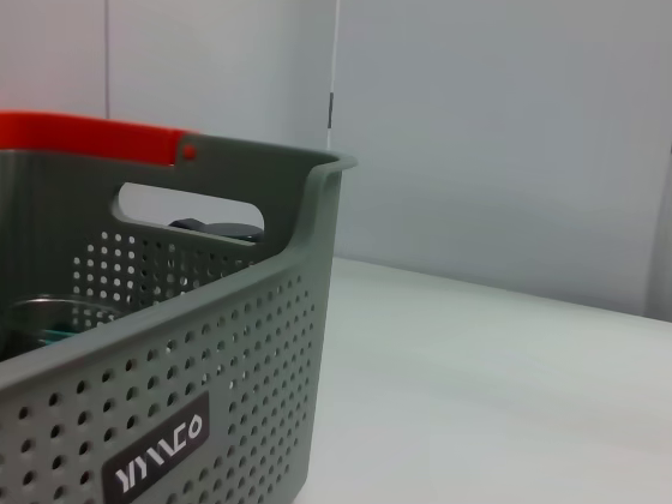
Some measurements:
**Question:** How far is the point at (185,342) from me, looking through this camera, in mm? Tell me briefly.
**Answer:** The depth is 265 mm.

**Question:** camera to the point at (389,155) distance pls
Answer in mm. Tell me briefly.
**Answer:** Approximately 892 mm.

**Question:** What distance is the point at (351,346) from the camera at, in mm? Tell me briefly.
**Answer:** Somewhere near 636 mm.

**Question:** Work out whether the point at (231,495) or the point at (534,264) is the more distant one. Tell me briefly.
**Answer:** The point at (534,264) is the more distant one.

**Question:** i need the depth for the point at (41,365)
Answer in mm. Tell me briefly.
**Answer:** It's 197 mm away.

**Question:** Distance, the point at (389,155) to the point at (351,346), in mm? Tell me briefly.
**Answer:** It comes to 329 mm.

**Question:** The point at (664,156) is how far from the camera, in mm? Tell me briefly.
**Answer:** Roughly 789 mm from the viewpoint.

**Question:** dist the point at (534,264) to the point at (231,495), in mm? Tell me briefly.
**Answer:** Somewhere around 616 mm.

